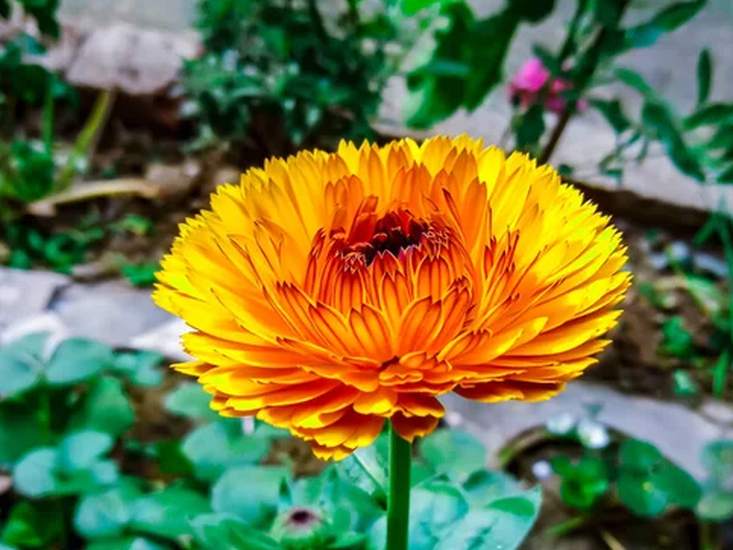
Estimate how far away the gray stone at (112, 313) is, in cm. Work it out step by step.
Edge pixels: (58, 289), (175, 322)
Physical size ≈ 4.9 cm
Size in the image = √((175 - 58)² + (322 - 289)²) = 122 px
Focal length ≈ 850 px
Distance from the camera = focal length · physical size / size in the image = 850 · 4.9 / 122 = 34.1 cm
